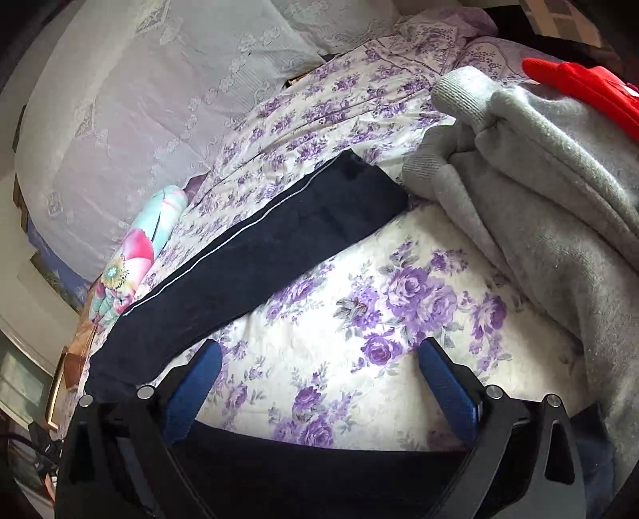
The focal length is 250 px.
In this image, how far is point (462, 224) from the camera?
0.385 ft

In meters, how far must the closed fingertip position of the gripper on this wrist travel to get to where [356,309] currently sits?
0.029

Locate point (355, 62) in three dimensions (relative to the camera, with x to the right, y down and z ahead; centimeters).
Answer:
(7.3, -45.8, 38.8)

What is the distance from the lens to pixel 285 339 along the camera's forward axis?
160 mm

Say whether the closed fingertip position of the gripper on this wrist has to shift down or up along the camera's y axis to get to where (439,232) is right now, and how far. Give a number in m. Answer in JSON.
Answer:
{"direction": "up", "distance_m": 0.062}

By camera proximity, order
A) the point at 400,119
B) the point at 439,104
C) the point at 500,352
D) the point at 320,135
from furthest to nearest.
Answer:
the point at 320,135 > the point at 400,119 > the point at 439,104 > the point at 500,352

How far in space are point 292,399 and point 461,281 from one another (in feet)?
0.372

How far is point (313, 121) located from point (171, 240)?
488 millimetres

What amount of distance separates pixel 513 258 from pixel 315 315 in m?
0.121

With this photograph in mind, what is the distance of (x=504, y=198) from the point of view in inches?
3.60

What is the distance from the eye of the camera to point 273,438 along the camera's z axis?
11.6 centimetres

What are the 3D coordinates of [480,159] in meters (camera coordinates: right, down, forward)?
(0.090, -0.064, 0.107)

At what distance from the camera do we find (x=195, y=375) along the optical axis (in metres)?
0.083

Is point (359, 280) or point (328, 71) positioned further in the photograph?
point (328, 71)

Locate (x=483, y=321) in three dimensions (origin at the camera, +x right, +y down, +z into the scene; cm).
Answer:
(7.6, 2.3, 9.6)

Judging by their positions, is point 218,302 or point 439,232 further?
point 218,302

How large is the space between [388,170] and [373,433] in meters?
0.216

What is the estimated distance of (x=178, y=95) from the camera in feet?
1.535

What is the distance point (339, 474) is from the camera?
81 mm

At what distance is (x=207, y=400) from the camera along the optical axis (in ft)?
0.525

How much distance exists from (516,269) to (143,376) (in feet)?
1.157

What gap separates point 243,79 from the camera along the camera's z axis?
443 mm

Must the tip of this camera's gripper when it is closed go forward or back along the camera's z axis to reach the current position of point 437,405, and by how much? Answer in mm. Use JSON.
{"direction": "back", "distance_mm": 43}

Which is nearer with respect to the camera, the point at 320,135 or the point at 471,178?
the point at 471,178

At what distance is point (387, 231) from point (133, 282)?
1.920ft

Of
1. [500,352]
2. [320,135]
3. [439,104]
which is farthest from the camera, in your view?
[320,135]

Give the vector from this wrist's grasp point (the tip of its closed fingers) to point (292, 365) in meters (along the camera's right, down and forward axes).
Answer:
(-0.019, 0.021, 0.014)
